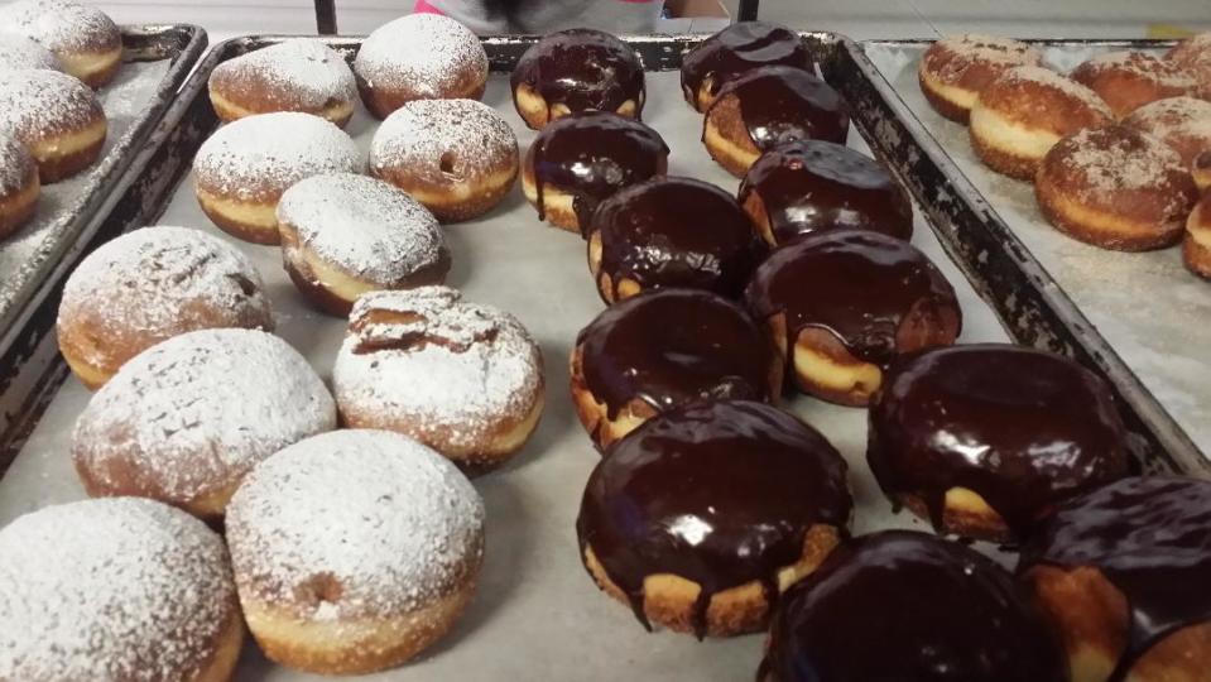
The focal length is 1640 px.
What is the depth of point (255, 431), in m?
0.565
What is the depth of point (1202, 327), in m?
0.738
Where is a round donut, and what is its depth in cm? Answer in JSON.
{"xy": [198, 417], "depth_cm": 56.0}
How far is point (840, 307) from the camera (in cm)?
62.6
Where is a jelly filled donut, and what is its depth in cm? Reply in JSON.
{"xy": [712, 517], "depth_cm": 53.0}
